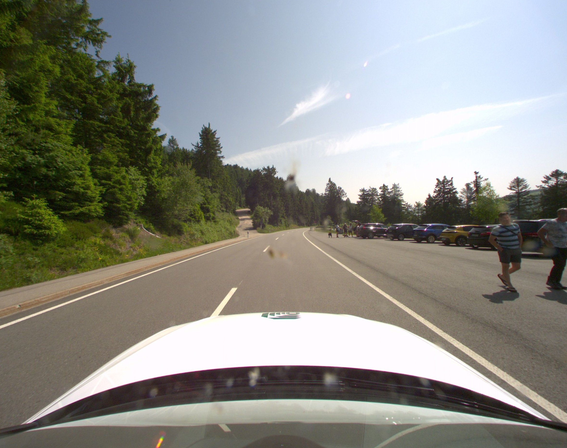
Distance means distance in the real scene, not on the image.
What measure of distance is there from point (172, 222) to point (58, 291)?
16342mm

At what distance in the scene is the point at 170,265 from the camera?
941 cm

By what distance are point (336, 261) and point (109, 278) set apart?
7.83 meters

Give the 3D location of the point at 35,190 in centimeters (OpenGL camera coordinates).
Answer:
(-1304, 172, -1196)

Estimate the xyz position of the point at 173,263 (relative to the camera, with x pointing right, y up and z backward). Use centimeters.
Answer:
(-484, -170, -1018)

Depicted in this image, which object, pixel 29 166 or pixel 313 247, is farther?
pixel 313 247

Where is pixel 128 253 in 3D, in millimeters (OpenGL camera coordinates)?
(-7963, -1487, -11789)

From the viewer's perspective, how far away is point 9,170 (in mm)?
8968

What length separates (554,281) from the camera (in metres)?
5.48

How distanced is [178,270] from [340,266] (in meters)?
5.80

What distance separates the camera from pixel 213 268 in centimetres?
867

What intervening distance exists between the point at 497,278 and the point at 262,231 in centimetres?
4835

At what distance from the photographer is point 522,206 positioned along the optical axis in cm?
7396

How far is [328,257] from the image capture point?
10.8m

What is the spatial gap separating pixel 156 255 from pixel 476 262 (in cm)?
1515

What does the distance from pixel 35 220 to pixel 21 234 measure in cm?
63

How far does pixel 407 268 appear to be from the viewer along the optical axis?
7799 millimetres

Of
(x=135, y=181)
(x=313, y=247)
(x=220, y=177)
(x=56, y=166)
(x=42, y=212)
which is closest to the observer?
(x=42, y=212)

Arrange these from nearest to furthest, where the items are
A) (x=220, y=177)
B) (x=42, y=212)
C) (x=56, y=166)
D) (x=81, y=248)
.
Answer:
(x=42, y=212) < (x=81, y=248) < (x=56, y=166) < (x=220, y=177)

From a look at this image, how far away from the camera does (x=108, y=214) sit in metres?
13.9

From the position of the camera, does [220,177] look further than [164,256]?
Yes

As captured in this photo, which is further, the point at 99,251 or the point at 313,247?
the point at 313,247

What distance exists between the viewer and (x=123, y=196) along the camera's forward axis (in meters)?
14.1
